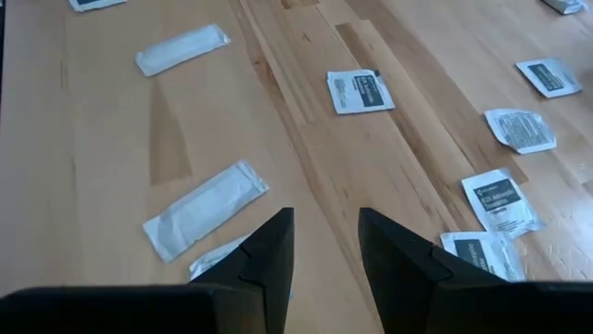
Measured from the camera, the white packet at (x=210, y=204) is 22.2 cm away.
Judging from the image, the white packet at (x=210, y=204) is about 8.8 cm long.
